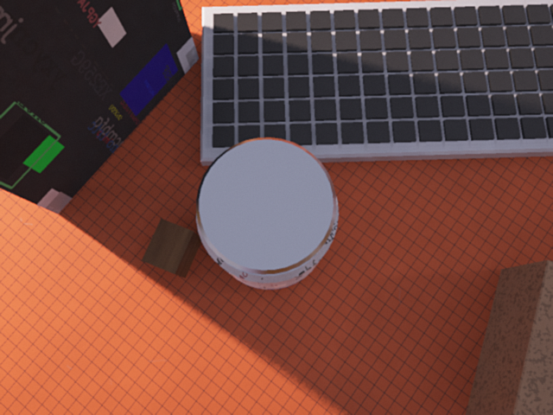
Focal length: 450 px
- Tell me the distance between the camera and the spot at pixel column 161, row 224. Tell me briefly.
- It's roughly 299 mm from the lens.
- At what distance from the camera does the block near column 172, row 248 appear? Tell me briefly.
- About 295 mm.
- What's the camera depth reading for the jar near column 267, row 212? Tell me briefly.
- About 237 mm from the camera.
- Estimate the distance from the camera to the spot at pixel column 515, row 234. Tell me briefly.
- It's 329 mm away.
- Looking at this photo, what's the depth of the keyboard near column 381, row 79? Tell me briefly.
- Approximately 340 mm.
- farther from camera: the spot at pixel column 106, row 264 than the spot at pixel column 512, row 347? Reply YES or NO.
- YES
